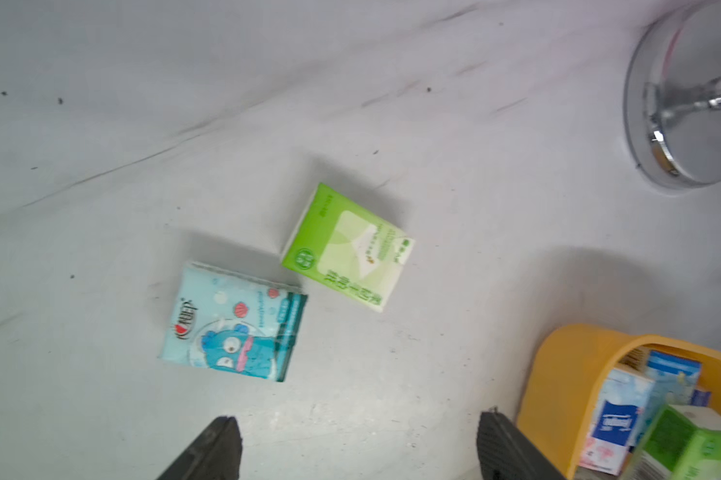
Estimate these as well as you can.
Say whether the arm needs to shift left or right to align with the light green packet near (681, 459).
right
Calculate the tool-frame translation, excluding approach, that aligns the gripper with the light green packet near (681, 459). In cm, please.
right: 23.4 and down: 14.2
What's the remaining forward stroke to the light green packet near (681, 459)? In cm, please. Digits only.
7.5
